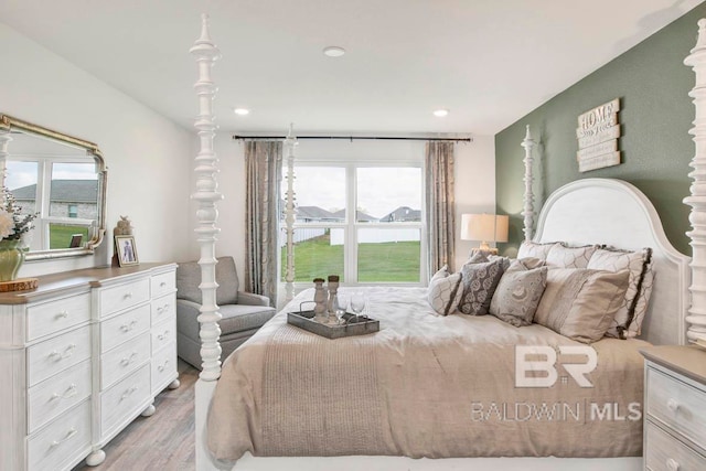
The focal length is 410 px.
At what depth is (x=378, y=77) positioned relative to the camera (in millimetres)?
3031

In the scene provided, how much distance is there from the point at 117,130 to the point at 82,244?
1.01 meters

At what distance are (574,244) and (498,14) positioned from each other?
5.60 ft

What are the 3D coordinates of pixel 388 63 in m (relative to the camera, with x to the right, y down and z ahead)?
(0.24, -1.15, 2.77)

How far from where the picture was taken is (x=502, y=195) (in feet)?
15.4

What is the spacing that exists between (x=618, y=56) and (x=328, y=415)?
2802 mm

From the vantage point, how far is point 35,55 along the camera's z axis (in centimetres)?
250

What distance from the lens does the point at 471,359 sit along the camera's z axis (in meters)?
1.88

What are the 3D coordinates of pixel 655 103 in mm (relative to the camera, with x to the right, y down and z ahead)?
(1748, -764, 2385)

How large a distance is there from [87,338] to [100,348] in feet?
0.36

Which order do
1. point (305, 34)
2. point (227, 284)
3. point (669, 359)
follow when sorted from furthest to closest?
point (227, 284) → point (305, 34) → point (669, 359)

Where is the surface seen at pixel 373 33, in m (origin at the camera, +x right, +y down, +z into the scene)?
(0.12, -1.15, 2.35)

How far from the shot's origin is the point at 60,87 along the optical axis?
2.72 m

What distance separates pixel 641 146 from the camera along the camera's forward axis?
2.50 metres

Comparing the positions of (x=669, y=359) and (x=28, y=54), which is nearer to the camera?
(x=669, y=359)

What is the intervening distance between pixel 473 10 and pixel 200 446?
246 cm

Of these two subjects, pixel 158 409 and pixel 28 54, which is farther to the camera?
pixel 158 409

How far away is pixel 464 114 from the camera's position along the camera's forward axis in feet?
13.1

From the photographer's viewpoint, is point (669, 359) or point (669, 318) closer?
point (669, 359)

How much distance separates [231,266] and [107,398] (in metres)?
2.19

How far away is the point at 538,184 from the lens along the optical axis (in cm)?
381

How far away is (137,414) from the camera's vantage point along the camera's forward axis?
2766 mm

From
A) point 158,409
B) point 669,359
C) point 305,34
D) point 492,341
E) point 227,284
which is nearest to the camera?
point 669,359
